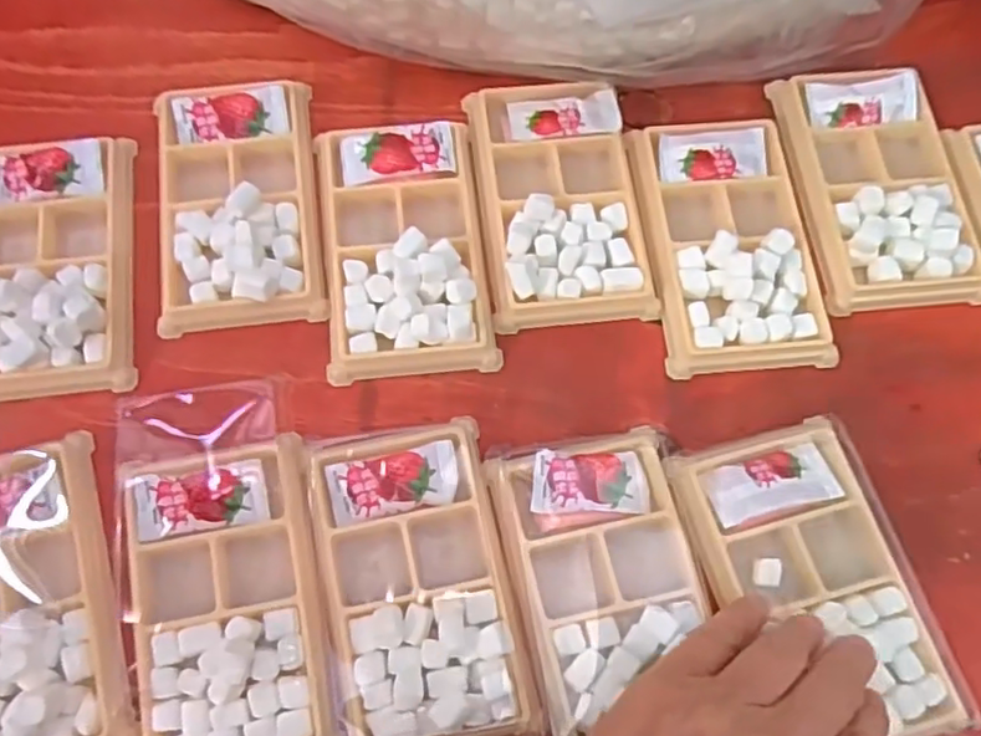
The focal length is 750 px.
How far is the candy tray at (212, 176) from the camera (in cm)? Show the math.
Opposite edges: (239, 84), (239, 327)
True size ~ 11.9 cm
Apparent size = 327 - 84 = 243 px
Distance = focal length * true size / apparent size = 750 * 11.9 / 243 = 36.7 cm
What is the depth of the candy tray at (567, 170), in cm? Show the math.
Opposite edges: (543, 84), (579, 323)
True size ~ 12.1 cm
Apparent size = sqrt((579 - 543)**2 + (323 - 84)**2) = 242 px
Distance = focal length * true size / apparent size = 750 * 12.1 / 242 = 37.5 cm
